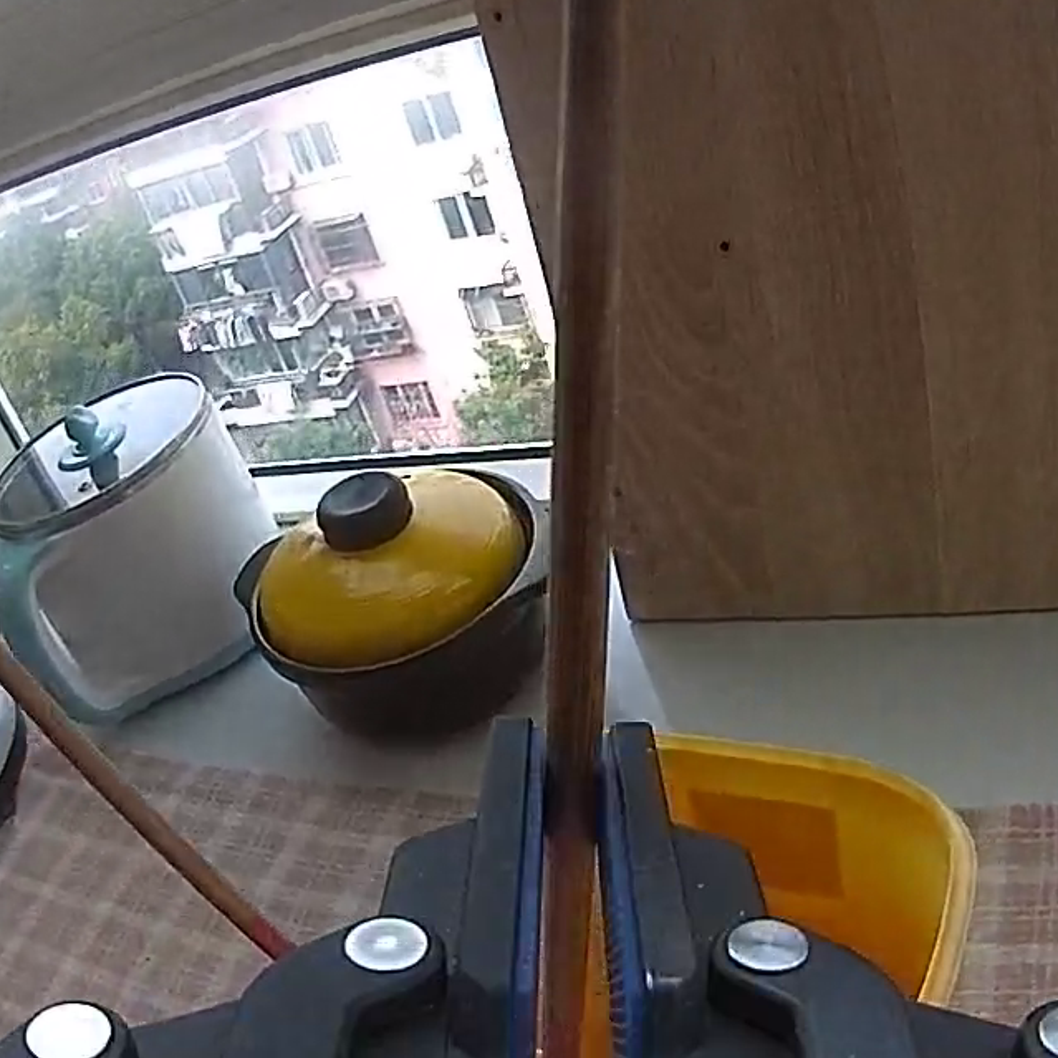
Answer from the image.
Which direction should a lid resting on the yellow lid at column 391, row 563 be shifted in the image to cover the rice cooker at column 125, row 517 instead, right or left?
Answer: left
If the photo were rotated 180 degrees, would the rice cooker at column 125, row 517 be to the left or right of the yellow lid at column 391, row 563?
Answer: right
